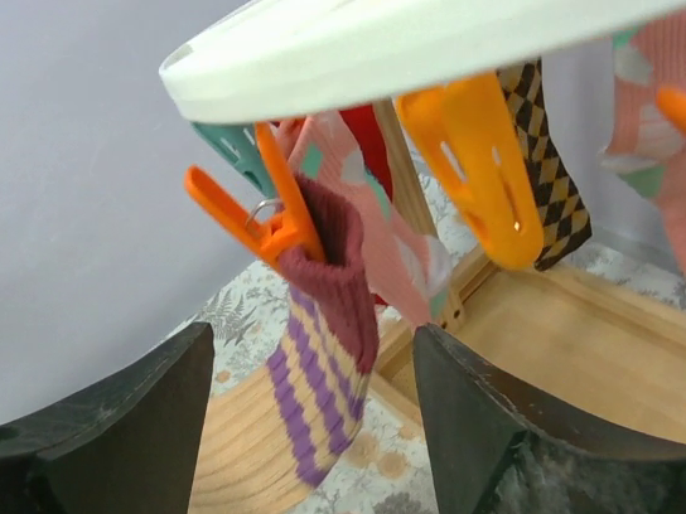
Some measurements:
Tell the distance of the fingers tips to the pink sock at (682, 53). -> 32.5 cm
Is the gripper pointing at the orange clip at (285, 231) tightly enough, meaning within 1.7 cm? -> No
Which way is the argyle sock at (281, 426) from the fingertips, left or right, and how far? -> Left: 1.3 cm
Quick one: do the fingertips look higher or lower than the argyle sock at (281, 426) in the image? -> Higher
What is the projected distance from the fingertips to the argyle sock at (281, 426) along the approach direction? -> 1.4 cm
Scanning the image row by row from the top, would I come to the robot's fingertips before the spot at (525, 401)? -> Yes
